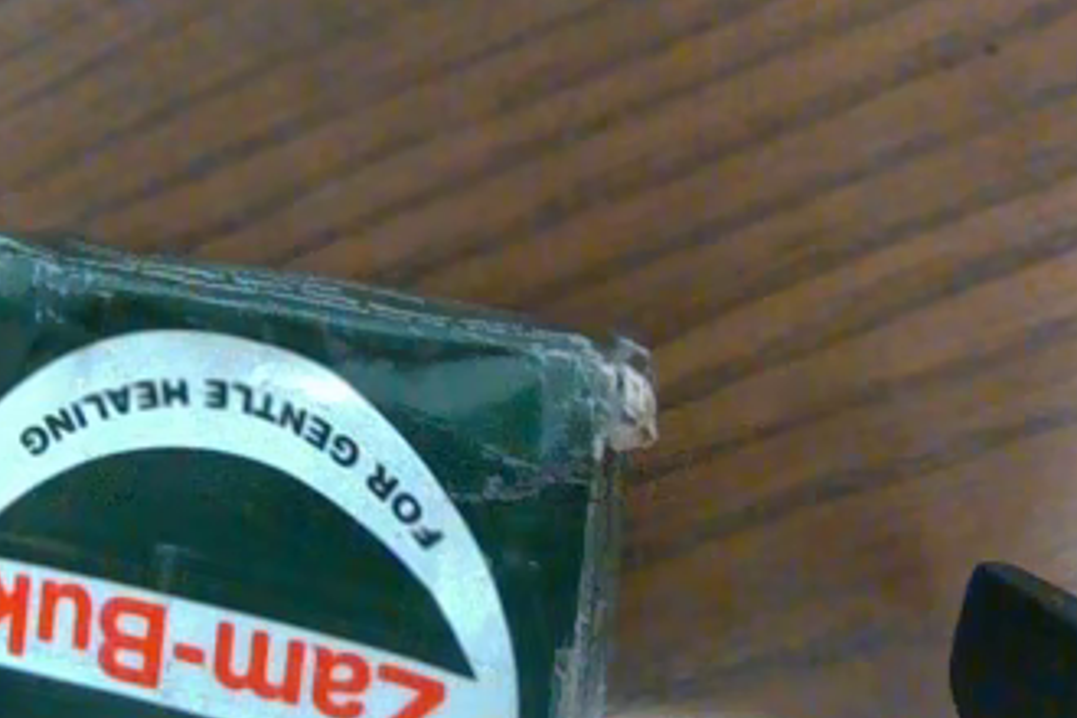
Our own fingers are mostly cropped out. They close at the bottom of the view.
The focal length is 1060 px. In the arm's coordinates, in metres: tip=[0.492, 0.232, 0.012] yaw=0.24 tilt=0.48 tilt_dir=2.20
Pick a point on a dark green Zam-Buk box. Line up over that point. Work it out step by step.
Dark green Zam-Buk box: at (252, 576)
Going straight down, the gripper lands at: (386, 694)
Gap right in the picture ≈ -0.009 m
Gap up in the picture ≈ 0.013 m
Picture right, in the arm's axes = (cos(yaw), sin(yaw)) = (cos(0.24), sin(0.24)) = (0.971, 0.238)
Picture up, in the arm's axes = (-sin(yaw), cos(yaw)) = (-0.238, 0.971)
Move = gap right · picture right + gap up · picture up = -0.009 · (0.971, 0.238) + 0.013 · (-0.238, 0.971) = (-0.012, 0.010) m
New position = tip + move = (0.492, 0.232) + (-0.012, 0.010) = (0.480, 0.242) m
Distance to move = √((-0.012)² + 0.010²) = 0.016 m
Already lined up (within 0.02 m)? 0.016 < 0.02, so yes
